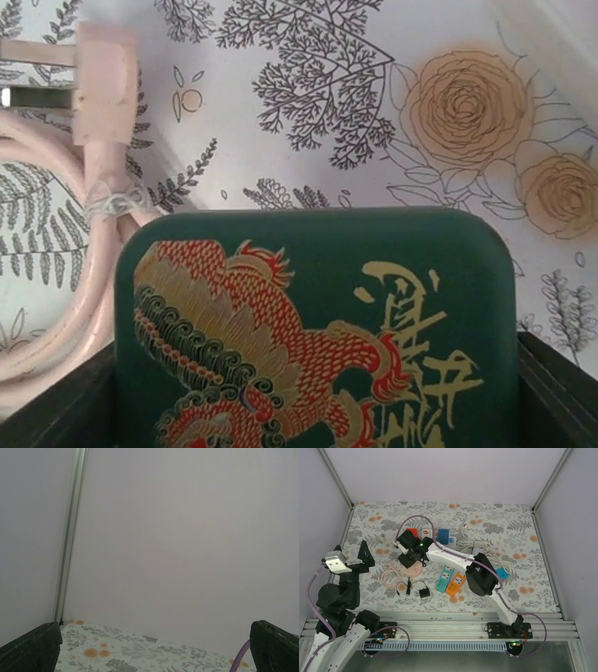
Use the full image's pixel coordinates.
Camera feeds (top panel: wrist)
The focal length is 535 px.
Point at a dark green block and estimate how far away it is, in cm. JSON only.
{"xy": [312, 333], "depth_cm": 7.3}
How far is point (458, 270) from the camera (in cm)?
7.4
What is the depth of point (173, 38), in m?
0.18
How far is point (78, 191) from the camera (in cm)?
16.5
